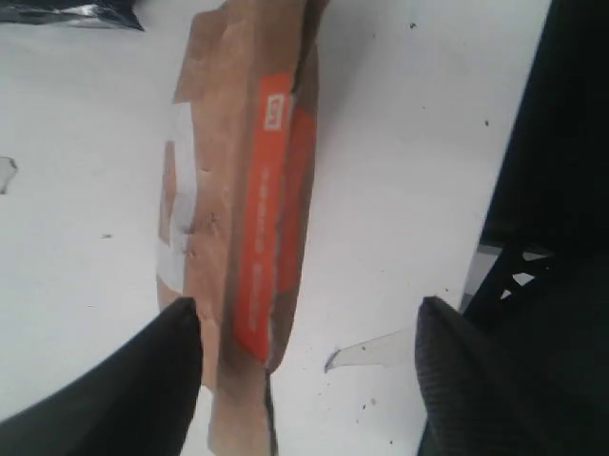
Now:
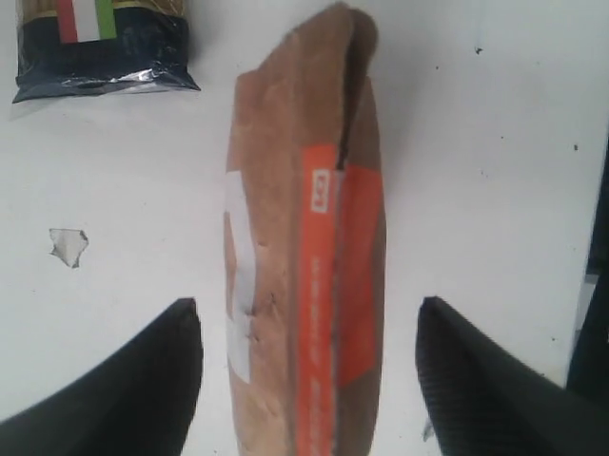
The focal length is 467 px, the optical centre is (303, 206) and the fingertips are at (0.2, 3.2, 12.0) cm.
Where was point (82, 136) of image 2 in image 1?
[19, 64]
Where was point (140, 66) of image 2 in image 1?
[85, 1]
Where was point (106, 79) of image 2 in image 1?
[49, 9]
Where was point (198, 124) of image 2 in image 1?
[140, 65]
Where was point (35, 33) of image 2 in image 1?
out of view
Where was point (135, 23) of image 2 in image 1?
out of view
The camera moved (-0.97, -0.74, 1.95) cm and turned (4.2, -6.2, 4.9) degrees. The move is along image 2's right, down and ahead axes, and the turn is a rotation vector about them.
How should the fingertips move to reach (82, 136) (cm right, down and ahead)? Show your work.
In image 1: (19, 64)
Lens distortion: small
Without the rotation = (19, 64) rotated by (-4.2, 6.2, -4.9) degrees = (80, 128)
Shift in y = 128 - 136 = -8 px, too small to triangulate
Depth ≈ 26.9 cm
Right of the camera = (x - centre x) × depth / focal length = (82 - 303) × 26.9 / 467 = -12.7 cm
Down from the camera = (y - centre y) × depth / focal length = (136 - 206) × 26.9 / 467 = -4.0 cm
Offset = (right, down, depth) - fingertips = (-12.7, -4.0, 26.9) - (0.2, 3.2, 12.0) = (-12.9, -7.2, 14.9) cm
Would closing now pinch that exact spot? no
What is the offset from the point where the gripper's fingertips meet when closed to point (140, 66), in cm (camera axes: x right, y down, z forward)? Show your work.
In image 1: (85, 1)
Lens distortion: small
Without the rotation = (85, 1) rotated by (-4.2, 6.2, -4.9) degrees = (135, 64)
Shift in x = 135 - 140 = -5 px, too small to triangulate
Depth ≈ 24.3 cm
Right of the camera = (x - centre x) × depth / focal length = (140 - 303) × 24.3 / 467 = -8.5 cm
Down from the camera = (y - centre y) × depth / focal length = (66 - 206) × 24.3 / 467 = -7.3 cm
Offset = (right, down, depth) - fingertips = (-8.5, -7.3, 24.3) - (0.2, 3.2, 12.0) = (-8.7, -10.5, 12.3) cm
Would closing now pinch that exact spot? no
